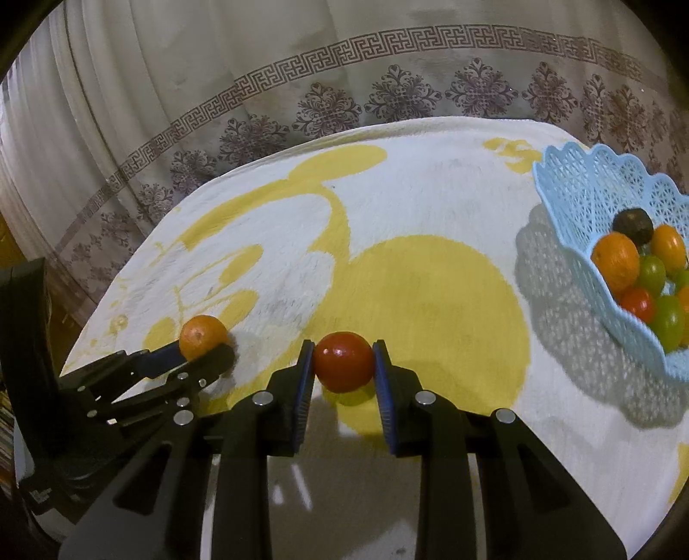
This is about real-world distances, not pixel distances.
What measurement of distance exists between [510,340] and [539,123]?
40.3 centimetres

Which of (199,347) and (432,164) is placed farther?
(432,164)

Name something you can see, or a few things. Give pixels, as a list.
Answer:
- pale pleated curtain [129, 107]

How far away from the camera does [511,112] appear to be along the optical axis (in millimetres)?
358

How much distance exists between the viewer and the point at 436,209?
0.714ft

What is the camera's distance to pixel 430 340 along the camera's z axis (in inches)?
5.66

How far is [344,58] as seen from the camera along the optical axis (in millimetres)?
349

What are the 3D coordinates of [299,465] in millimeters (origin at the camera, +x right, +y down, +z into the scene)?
(-23, 99, 118)

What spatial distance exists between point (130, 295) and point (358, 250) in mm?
346

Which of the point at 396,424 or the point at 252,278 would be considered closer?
the point at 396,424

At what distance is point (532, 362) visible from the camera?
0.355 feet

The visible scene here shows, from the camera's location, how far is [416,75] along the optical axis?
356 mm

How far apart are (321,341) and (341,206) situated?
185 millimetres

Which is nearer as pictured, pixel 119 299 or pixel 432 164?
pixel 432 164

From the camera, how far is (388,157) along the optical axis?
32.3 centimetres

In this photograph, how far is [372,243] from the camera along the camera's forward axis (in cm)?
21.7

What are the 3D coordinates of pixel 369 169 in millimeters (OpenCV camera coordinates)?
(35, -142, 309)

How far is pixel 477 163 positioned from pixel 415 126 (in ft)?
0.53
